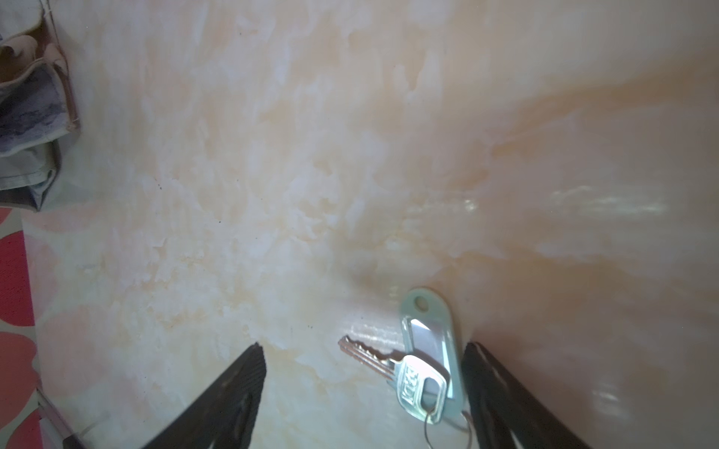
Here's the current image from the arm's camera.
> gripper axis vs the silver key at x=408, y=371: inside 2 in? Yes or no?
yes
